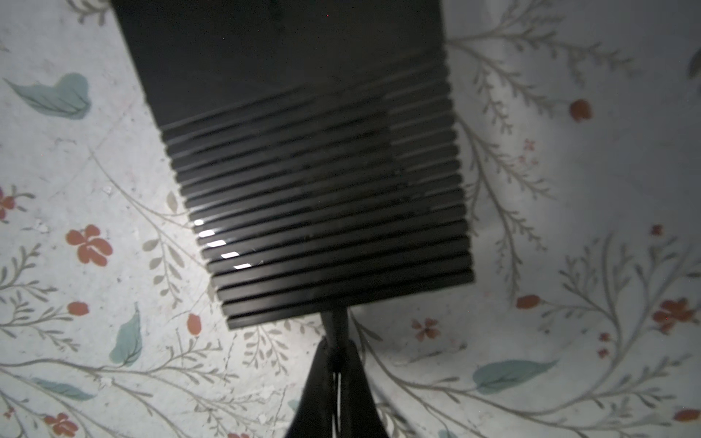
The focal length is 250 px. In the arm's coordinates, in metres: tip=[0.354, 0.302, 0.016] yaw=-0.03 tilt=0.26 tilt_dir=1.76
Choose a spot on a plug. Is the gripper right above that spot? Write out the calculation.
Plug: pixel (334, 326)
Spot straight below the gripper: (335, 344)
Error right in the picture ≈ 0.001 m
Error up in the picture ≈ 0.016 m
Picture right, in the arm's axes = (cos(yaw), sin(yaw)) = (cos(-0.03), sin(-0.03)) = (1.000, -0.030)
Picture up, in the arm's axes = (-sin(yaw), cos(yaw)) = (0.030, 1.000)
Move = error right × picture right + error up × picture up = 0.001 × (1.000, -0.030) + 0.016 × (0.030, 1.000) = (0.001, 0.016) m
Target = tip + move = (0.354, 0.302) + (0.001, 0.016) = (0.355, 0.318) m
Distance to move = √(0.001² + 0.016²) = 0.016 m
Lined up (within 0.02 m)? 0.016 < 0.02, so yes
